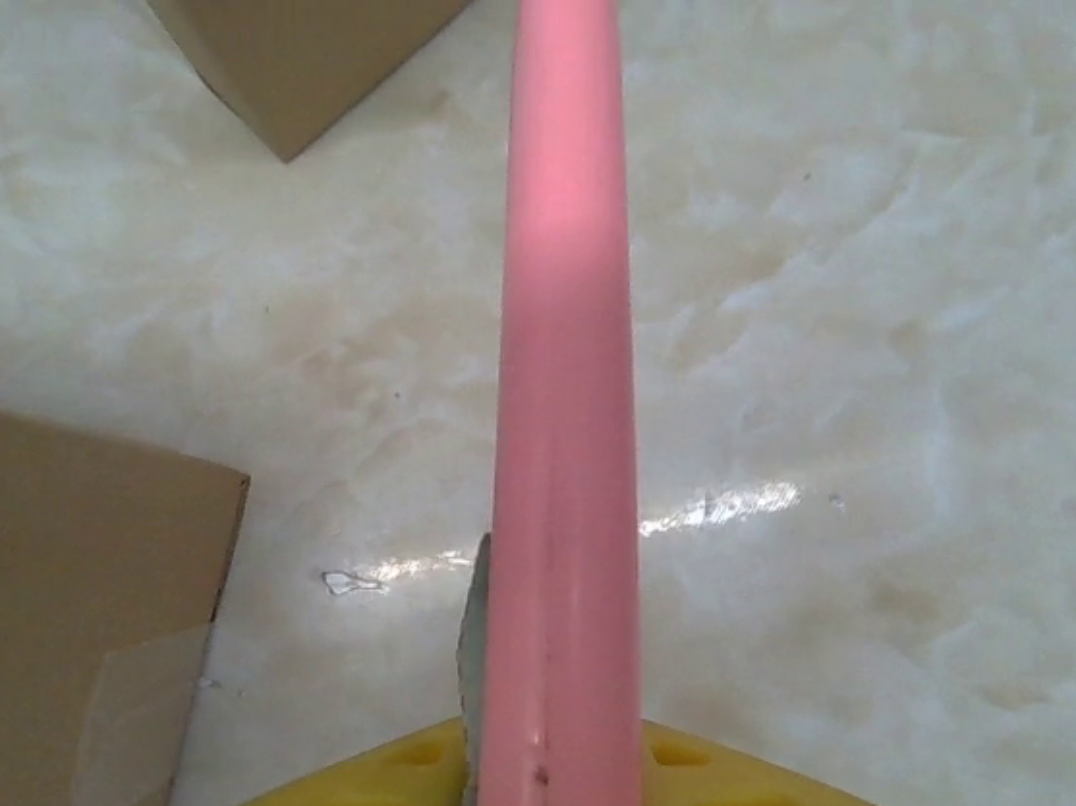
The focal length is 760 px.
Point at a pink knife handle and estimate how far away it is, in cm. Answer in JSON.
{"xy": [559, 772], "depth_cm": 6.3}
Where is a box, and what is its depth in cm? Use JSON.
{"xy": [22, 723], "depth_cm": 13.5}
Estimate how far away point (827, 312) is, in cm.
24.1
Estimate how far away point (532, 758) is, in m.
0.064
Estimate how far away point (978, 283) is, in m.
0.243
